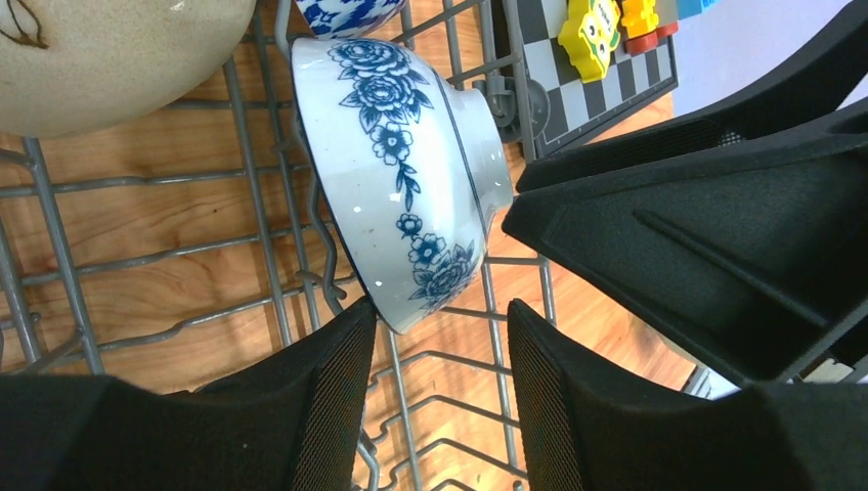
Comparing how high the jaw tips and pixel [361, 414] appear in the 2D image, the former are higher.
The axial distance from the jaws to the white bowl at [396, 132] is 0.027 metres.
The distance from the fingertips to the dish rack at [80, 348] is 0.130 metres.
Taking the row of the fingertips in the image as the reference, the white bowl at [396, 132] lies above it.
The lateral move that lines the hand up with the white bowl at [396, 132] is 0.013 metres to the left.
